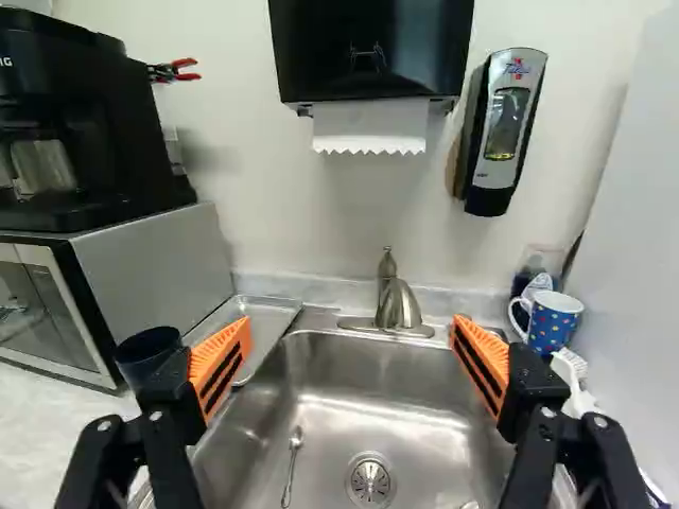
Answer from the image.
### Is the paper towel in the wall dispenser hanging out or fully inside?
Hanging out

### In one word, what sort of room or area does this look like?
Kitchen

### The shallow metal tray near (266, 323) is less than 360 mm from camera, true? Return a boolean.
False

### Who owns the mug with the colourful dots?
Can't tell from the photo

